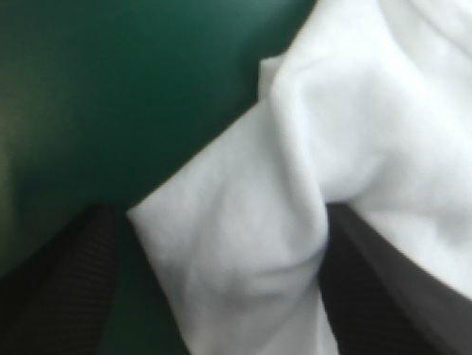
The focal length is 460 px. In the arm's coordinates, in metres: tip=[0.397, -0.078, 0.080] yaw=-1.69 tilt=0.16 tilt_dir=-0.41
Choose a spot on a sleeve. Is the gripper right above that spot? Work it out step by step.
Sleeve: at (239, 261)
Where the gripper would land: (222, 236)
Gap right in the picture ~ 0.003 m
Gap up in the picture ~ -0.001 m
Picture right, in the arm's axes = (cos(yaw), sin(yaw)) = (cos(-1.69), sin(-1.69)) = (-0.119, -0.993)
Picture up, in the arm's axes = (-sin(yaw), cos(yaw)) = (0.993, -0.119)
Move = gap right * picture right + gap up * picture up = 0.003 * (-0.119, -0.993) + (-0.001) * (0.993, -0.119) = (-0.001, -0.003) m
Target = tip + move = (0.397, -0.078) + (-0.001, -0.003) = (0.396, -0.081) m
Distance to move = sqrt((-0.001)**2 + (-0.003)**2) = 0.003 m
Lined up (within 0.02 m)? 0.003 < 0.02, so yes
